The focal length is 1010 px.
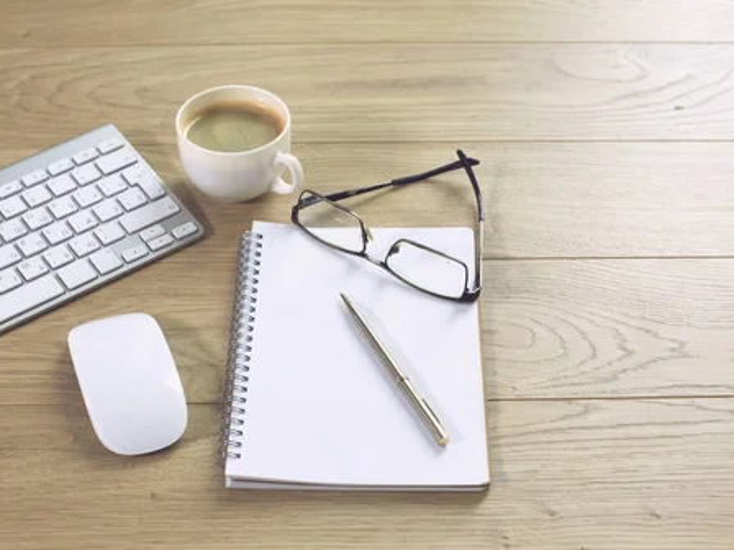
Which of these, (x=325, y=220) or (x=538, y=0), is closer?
(x=325, y=220)

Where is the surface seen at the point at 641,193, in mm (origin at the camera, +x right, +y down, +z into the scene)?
(263, -78, 977)

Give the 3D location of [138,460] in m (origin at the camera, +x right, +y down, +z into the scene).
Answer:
(-0.17, 0.14, 0.77)

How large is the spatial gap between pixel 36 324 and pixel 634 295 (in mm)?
514

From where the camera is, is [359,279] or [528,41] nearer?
[359,279]

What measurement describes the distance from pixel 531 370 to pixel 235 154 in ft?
1.03

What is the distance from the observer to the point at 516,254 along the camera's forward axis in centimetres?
92

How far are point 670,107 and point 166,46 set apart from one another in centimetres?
54

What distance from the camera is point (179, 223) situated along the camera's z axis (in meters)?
0.91

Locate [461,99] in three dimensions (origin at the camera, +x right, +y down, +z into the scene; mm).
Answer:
(99, -184, 1061)

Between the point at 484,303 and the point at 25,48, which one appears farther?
the point at 25,48

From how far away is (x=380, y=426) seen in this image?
2.56 feet

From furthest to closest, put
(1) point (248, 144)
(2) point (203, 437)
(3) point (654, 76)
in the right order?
(3) point (654, 76), (1) point (248, 144), (2) point (203, 437)

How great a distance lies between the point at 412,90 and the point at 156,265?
0.35 m

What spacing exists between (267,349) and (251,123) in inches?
9.3

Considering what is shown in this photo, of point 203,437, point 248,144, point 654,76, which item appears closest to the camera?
point 203,437

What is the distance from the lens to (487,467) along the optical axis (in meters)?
0.76

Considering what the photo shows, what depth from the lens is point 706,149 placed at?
1022 mm

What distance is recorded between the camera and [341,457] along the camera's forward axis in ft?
2.51

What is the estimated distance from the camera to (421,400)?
79cm

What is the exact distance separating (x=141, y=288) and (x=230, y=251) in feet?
0.28

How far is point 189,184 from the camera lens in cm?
96

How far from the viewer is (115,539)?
0.73 m
